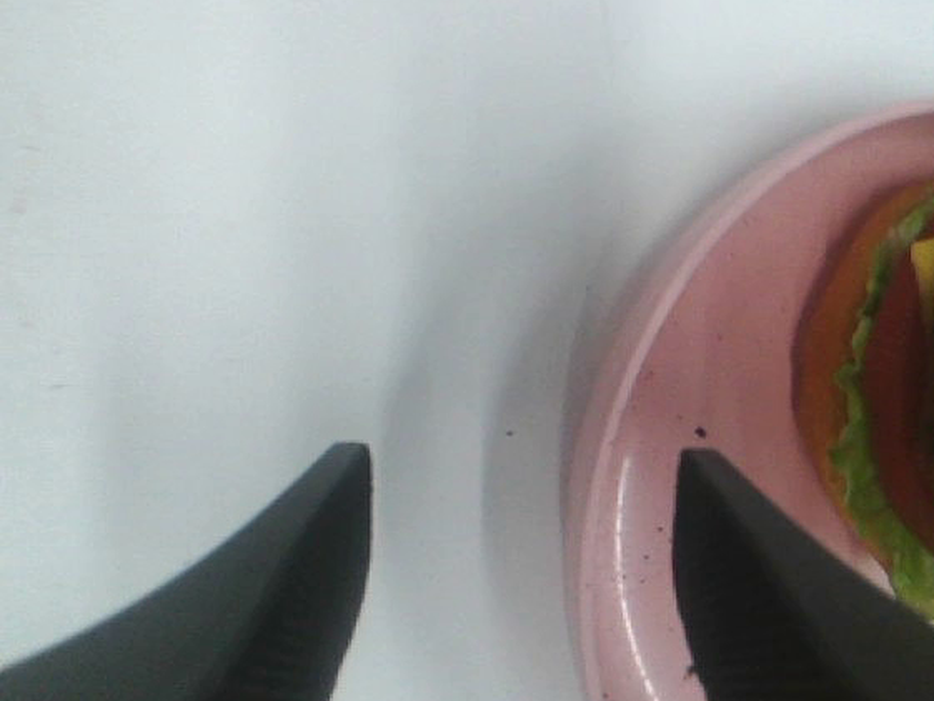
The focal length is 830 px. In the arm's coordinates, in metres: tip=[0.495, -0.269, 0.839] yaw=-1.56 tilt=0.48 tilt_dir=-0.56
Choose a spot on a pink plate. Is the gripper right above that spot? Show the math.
Pink plate: pixel (701, 353)
Spot straight below the gripper: (437, 435)
Error right in the image: about 0.064 m
Error up in the image: about 0.019 m
Image right, in the arm's axes = (cos(yaw), sin(yaw)) = (cos(-1.56), sin(-1.56)) = (0.011, -1.000)
Image up, in the arm's axes = (-sin(yaw), cos(yaw)) = (1.000, 0.011)
Move = error right * image right + error up * image up = 0.064 * (0.011, -1.000) + 0.019 * (1.000, 0.011) = (0.020, -0.064) m
Goal = tip + move = (0.495, -0.269) + (0.020, -0.064) = (0.515, -0.333) m
Distance to move = sqrt(0.020^2 + (-0.064)^2) = 0.067 m
Lined up (within 0.02 m)? 0.067 >= 0.02, so no
